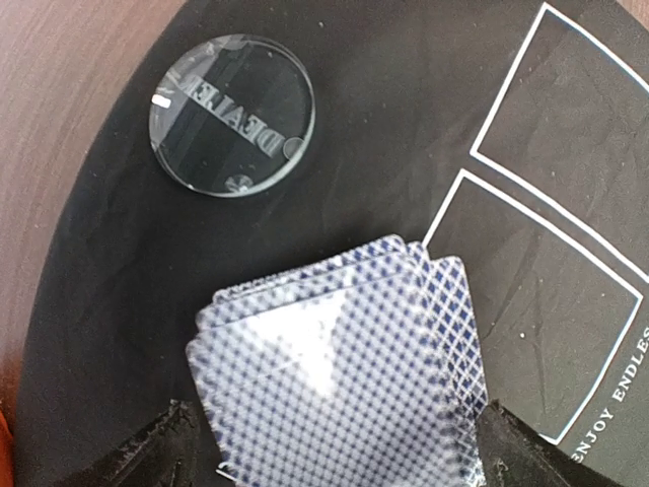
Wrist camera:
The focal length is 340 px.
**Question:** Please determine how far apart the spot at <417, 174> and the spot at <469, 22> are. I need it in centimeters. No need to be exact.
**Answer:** ~6 cm

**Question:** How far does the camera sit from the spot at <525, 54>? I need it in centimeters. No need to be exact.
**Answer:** ~10 cm

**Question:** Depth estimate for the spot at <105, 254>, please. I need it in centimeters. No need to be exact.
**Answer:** ~12 cm

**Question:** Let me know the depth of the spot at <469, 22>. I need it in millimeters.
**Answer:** ~99 mm

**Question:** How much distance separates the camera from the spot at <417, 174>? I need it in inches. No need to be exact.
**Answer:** ~4 in

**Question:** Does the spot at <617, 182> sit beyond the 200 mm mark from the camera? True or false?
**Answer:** false

